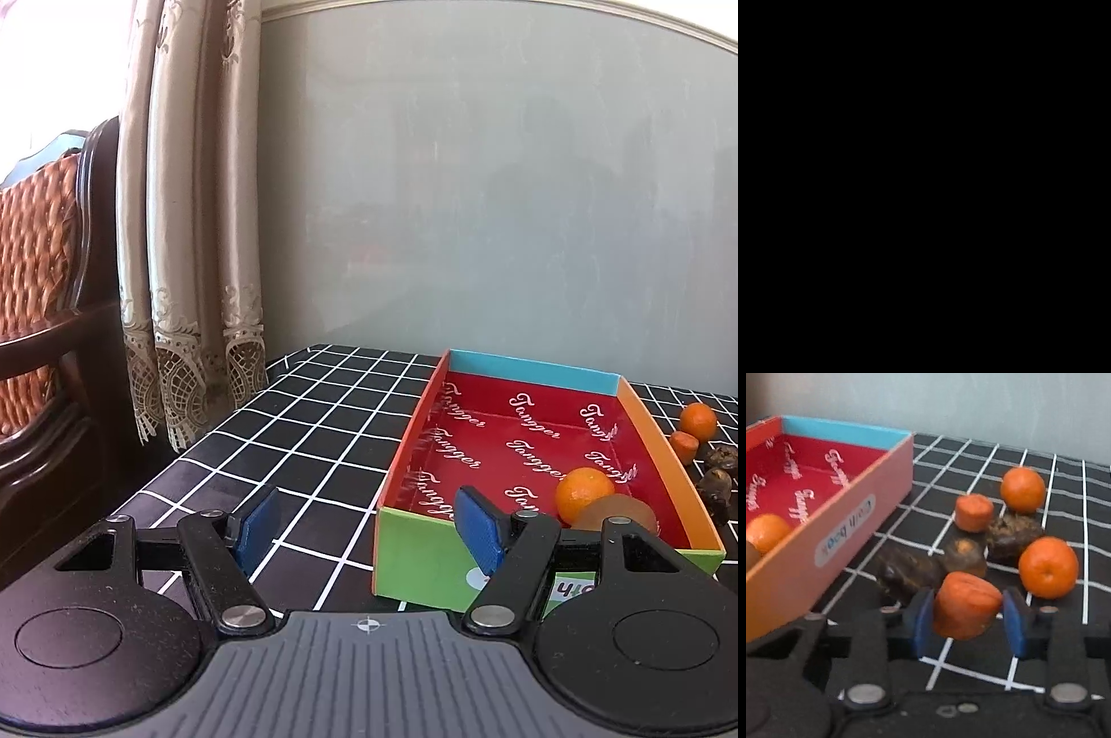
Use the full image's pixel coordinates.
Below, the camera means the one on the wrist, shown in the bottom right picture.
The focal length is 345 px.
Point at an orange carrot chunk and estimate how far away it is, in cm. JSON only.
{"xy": [966, 609], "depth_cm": 13.0}
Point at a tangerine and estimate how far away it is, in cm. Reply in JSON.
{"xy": [767, 531], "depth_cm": 19.6}
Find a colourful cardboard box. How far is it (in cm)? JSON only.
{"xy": [848, 533], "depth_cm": 22.0}
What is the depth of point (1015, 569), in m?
0.24
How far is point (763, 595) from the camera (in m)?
0.14
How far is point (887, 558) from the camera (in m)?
0.19
